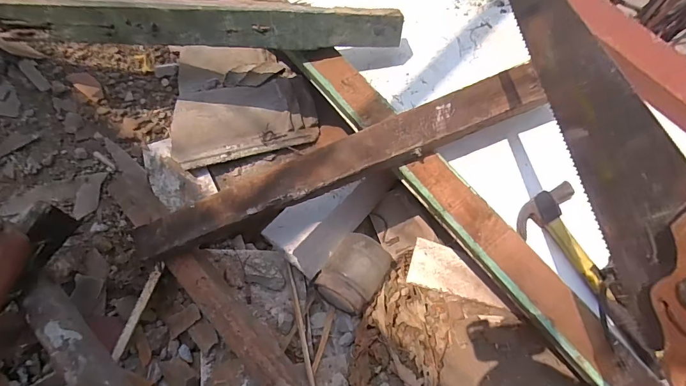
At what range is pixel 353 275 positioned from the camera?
62.6 centimetres

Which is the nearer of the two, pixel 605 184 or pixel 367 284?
pixel 605 184

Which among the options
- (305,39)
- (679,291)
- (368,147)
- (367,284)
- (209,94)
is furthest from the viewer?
(209,94)

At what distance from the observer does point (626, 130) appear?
27.2 cm

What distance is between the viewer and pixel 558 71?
329 millimetres

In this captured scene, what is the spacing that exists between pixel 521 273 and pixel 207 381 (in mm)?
501

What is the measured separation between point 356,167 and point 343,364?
34.6 cm

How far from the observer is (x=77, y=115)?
0.682 meters

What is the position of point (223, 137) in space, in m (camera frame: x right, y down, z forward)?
(-0.221, -0.104, 0.694)

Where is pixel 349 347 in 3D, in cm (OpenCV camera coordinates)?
(1.1, 27.2, 65.9)

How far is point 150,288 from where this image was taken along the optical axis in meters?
0.621

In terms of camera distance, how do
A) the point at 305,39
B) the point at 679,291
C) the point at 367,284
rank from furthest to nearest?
the point at 367,284, the point at 305,39, the point at 679,291

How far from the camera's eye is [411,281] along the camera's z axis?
26.33 inches

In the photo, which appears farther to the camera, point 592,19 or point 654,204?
point 592,19

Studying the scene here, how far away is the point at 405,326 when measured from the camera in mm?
646

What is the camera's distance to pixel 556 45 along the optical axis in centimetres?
32.4

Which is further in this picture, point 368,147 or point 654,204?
point 368,147

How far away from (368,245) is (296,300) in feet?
0.527

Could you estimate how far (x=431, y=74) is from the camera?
619 millimetres

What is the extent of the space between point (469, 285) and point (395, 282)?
13.2 centimetres

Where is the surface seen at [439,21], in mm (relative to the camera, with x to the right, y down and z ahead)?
(165, -295, 642)

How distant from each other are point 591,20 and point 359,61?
0.348m

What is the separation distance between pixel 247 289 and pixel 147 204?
221 mm
